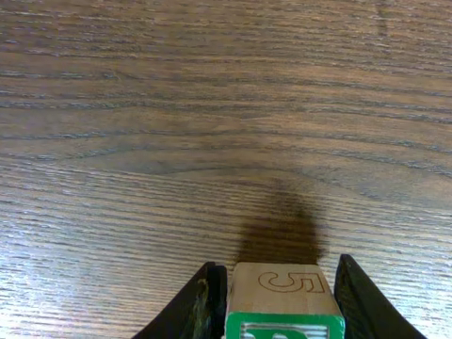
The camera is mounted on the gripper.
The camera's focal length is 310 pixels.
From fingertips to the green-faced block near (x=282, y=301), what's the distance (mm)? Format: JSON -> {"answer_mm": 16}
